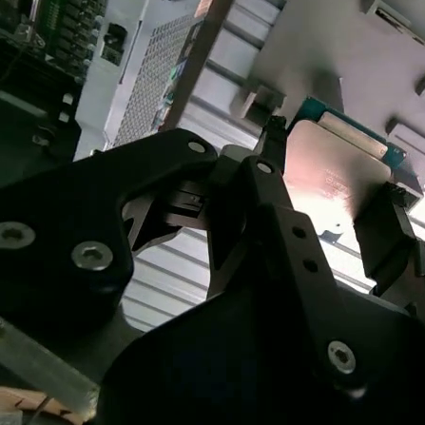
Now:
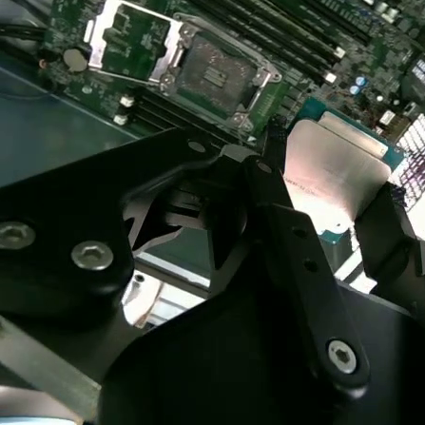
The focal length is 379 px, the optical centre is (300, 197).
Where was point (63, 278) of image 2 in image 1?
on the gripper
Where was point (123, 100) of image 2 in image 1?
out of view
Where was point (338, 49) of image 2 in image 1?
out of view
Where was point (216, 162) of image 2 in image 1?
on the gripper
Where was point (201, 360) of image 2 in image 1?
on the gripper
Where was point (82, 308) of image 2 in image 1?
on the gripper
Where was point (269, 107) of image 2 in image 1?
[56, 18]
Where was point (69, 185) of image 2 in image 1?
on the gripper
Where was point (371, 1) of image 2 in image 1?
out of view
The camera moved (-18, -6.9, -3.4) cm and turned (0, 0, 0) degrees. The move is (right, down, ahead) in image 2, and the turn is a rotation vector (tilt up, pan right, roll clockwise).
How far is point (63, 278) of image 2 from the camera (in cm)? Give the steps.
In image 1: it moves with the camera, so can't triangulate
Depth by eye ~ 5.8 cm
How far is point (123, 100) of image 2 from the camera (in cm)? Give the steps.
In image 1: out of view, so can't triangulate
Depth by eye ~ 33.5 cm
